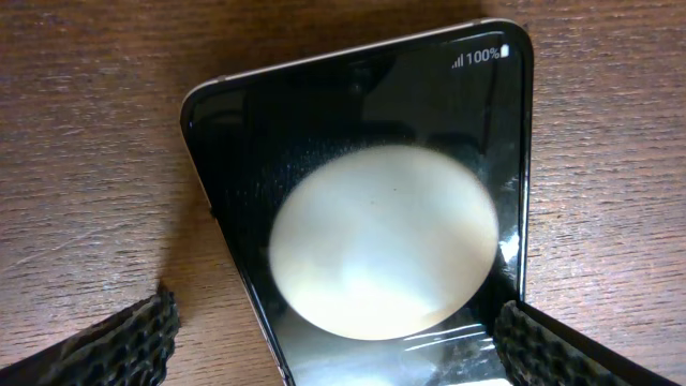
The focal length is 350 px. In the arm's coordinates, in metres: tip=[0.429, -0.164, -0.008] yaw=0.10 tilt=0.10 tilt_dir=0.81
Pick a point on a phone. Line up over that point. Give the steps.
Phone: pixel (430, 89)
Where the gripper would land: (340, 317)
Gap right in the picture ≈ 0.017 m
Gap up in the picture ≈ 0.061 m
Picture right, in the arm's axes = (cos(yaw), sin(yaw)) = (cos(0.10), sin(0.10)) = (0.995, 0.100)
Picture up, in the arm's axes = (-sin(yaw), cos(yaw)) = (-0.100, 0.995)
Move = gap right × picture right + gap up × picture up = 0.017 × (0.995, 0.100) + 0.061 × (-0.100, 0.995) = (0.011, 0.062) m
New position = tip + move = (0.429, -0.164) + (0.011, 0.062) = (0.440, -0.102) m
Distance to move = √(0.011² + 0.062²) = 0.063 m
Lined up already (within 0.02 m)? 0.063 ≥ 0.02, so no
